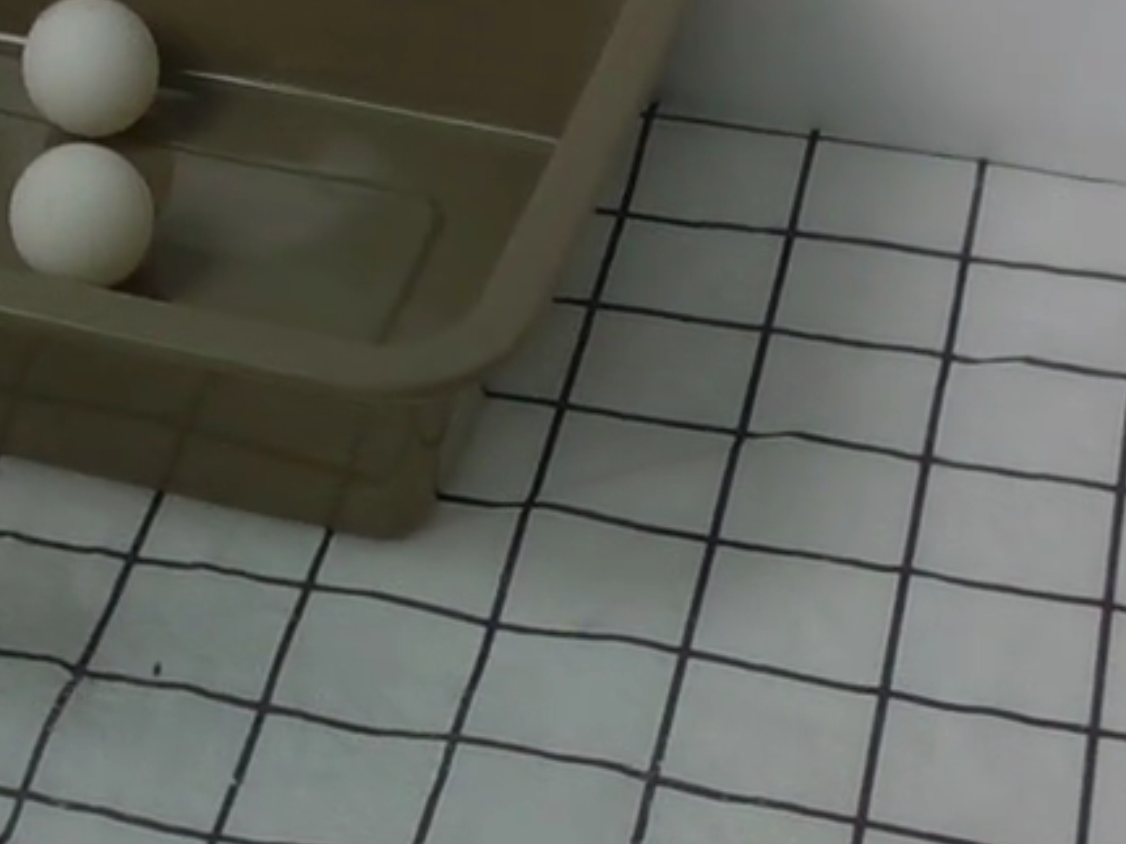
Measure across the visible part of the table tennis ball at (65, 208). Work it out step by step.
Real size ≈ 4.0 cm
Opposite edges: (11, 196), (151, 227)
Size in pixels = √((151 - 11)² + (227 - 196)²) = 143 px
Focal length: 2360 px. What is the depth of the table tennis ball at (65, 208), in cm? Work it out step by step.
Distance = focal length × real size / size in pixels = 2360 × 4.0 / 143 = 66.0 cm
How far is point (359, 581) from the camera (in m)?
0.60
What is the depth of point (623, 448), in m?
0.62
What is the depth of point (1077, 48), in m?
0.65
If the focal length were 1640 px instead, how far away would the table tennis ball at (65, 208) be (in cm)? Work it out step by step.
Distance = focal length × real size / size in pixels = 1640 × 4.0 / 143 = 45.9 cm
